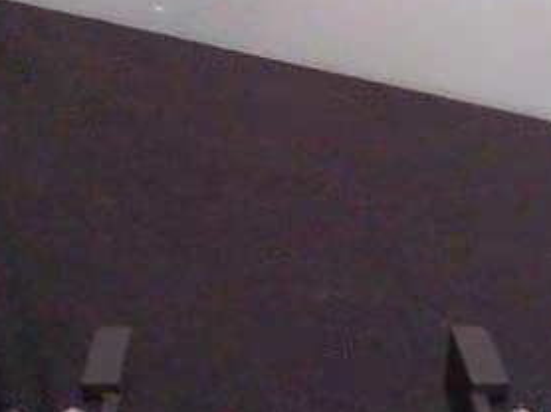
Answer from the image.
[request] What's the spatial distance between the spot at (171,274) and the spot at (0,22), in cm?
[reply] ~22.0cm
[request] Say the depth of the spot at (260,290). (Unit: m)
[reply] Estimated at 0.282m.
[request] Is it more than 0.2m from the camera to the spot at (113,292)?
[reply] yes
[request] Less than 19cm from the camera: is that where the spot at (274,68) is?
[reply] no
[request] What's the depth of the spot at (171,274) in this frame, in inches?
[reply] The spot at (171,274) sits about 11.3in away.
